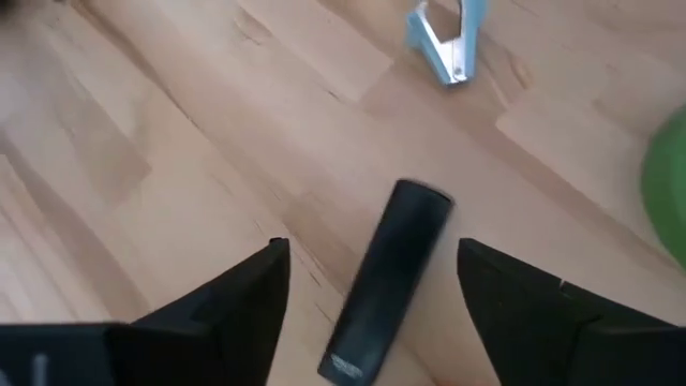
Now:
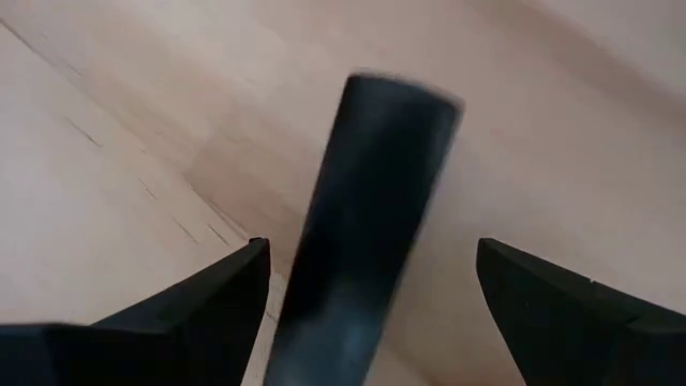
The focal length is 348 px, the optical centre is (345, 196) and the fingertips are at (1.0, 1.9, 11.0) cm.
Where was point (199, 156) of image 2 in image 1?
[291, 205]
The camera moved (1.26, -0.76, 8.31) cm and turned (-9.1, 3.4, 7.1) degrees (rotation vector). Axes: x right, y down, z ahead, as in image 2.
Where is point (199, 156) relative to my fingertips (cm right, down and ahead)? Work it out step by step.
Same point in image 1: (291, 205)
Lens distortion: small
Corrected for the turn = (291, 205) rotated by (9.1, -3.4, -7.1) degrees = (267, 157)
Parallax in x = 267 - 199 = 68 px
Pixels from centre = 267 - 345 = -78 px
Depth = (focal length * move right - pixels from centre * move ahead) / parallax = (348 * 1.26 - (-78) * 8.31) / 68 = (438.48 - (-648.18)) / 68 = 1086.66 / 68 = 16.0 cm
Right of the camera = (x - centre x) * depth / focal length = (199 - 345) * 16.0 / 348 = -6.7 cm
Down from the camera = (y - centre y) * depth / focal length = (156 - 196) * 16.0 / 348 = -1.8 cm
From the fingertips = (right, down, depth) - fingertips = (-6.7, -1.8, 16.0) - (1.0, 1.9, 11.0) = (-7.7, -3.7, 5.0) cm
Would the fingertips close on that exact spot? no
